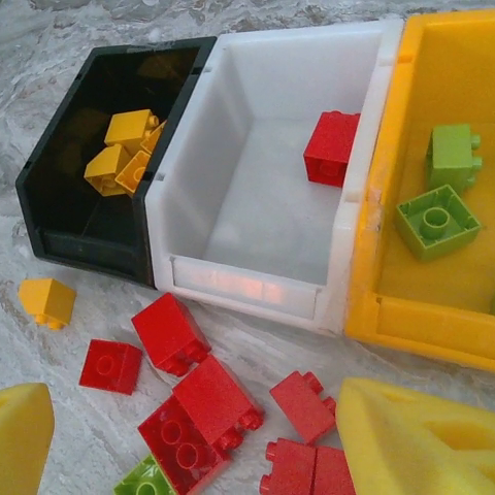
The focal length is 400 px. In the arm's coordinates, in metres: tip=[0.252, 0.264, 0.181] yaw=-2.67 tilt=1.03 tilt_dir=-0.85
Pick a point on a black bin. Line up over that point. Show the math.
Black bin: at (72, 222)
Going straight down, the gripper lands at: (300, 443)
Error right in the image ≈ -0.166 m
Error up in the image ≈ 0.181 m
Image right, in the arm's axes = (cos(yaw), sin(yaw)) = (cos(-2.67), sin(-2.67)) = (-0.891, -0.454)
Image up, in the arm's axes = (-sin(yaw), cos(yaw)) = (0.454, -0.891)
Move = error right × image right + error up × image up = -0.166 × (-0.891, -0.454) + 0.181 × (0.454, -0.891) = (0.230, -0.086) m
Target = tip + move = (0.252, 0.264) + (0.230, -0.086) = (0.482, 0.178) m
Distance to move = √(0.230² + (-0.086)²) = 0.246 m
Lined up already (within 0.02 m)? 0.246 ≥ 0.02, so no
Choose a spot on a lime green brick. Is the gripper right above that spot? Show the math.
Lime green brick: at (434, 224)
Going straight down, the gripper lands at: (300, 443)
Error right in the image ≈ 0.093 m
Error up in the image ≈ 0.113 m
Image right, in the arm's axes = (cos(yaw), sin(yaw)) = (cos(-2.67), sin(-2.67)) = (-0.891, -0.454)
Image up, in the arm's axes = (-sin(yaw), cos(yaw)) = (0.454, -0.891)
Move = error right × image right + error up × image up = 0.093 × (-0.891, -0.454) + 0.113 × (0.454, -0.891) = (-0.032, -0.143) m
Target = tip + move = (0.252, 0.264) + (-0.032, -0.143) = (0.220, 0.121) m
Distance to move = √((-0.032)² + (-0.143)²) = 0.147 m
Lined up (within 0.02 m)? 0.147 ≥ 0.02, so no
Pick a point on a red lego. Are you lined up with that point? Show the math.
Red lego: at (327, 152)
Going straight down, the gripper lands at: (300, 443)
Error right in the image ≈ 0.045 m
Error up in the image ≈ 0.170 m
Image right, in the arm's axes = (cos(yaw), sin(yaw)) = (cos(-2.67), sin(-2.67)) = (-0.891, -0.454)
Image up, in the arm's axes = (-sin(yaw), cos(yaw)) = (0.454, -0.891)
Move = error right × image right + error up × image up = 0.045 × (-0.891, -0.454) + 0.170 × (0.454, -0.891) = (0.037, -0.172) m
Target = tip + move = (0.252, 0.264) + (0.037, -0.172) = (0.289, 0.092) m
Distance to move = √(0.037² + (-0.172)²) = 0.176 m
Lined up (within 0.02 m)? 0.176 ≥ 0.02, so no
